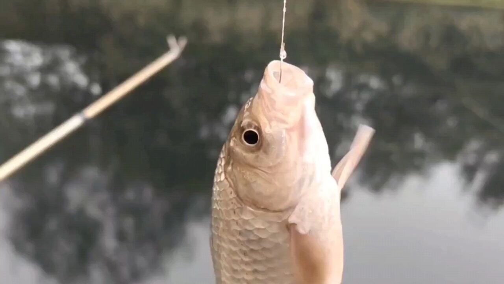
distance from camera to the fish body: 0.237 metres
